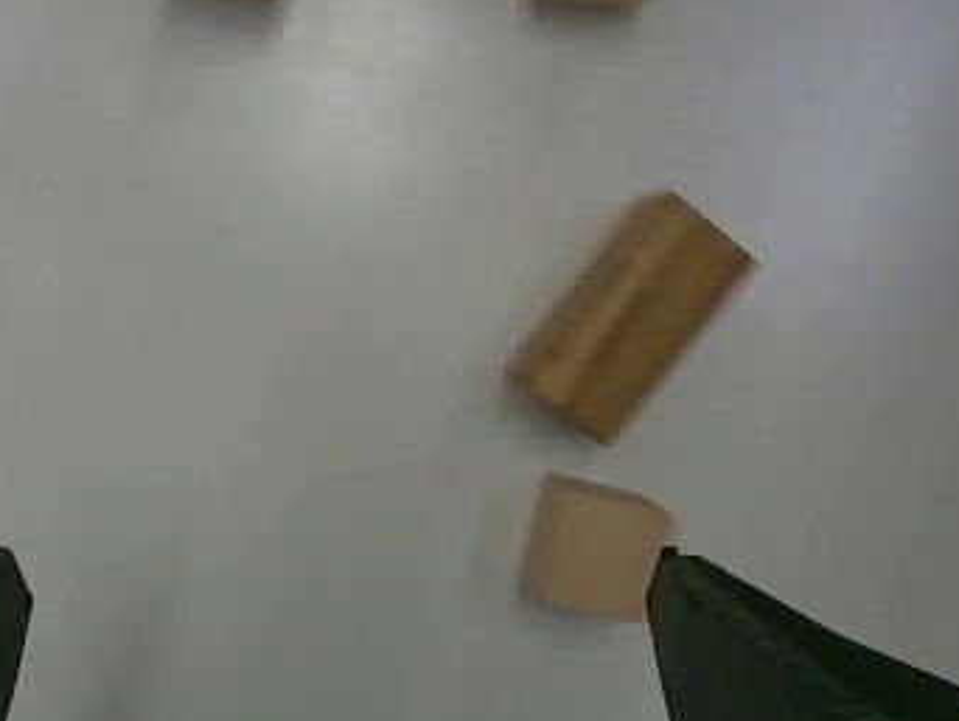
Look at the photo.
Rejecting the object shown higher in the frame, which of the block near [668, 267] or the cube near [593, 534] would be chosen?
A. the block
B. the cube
B. the cube
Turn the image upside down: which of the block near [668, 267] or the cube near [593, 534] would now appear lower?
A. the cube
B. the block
B. the block
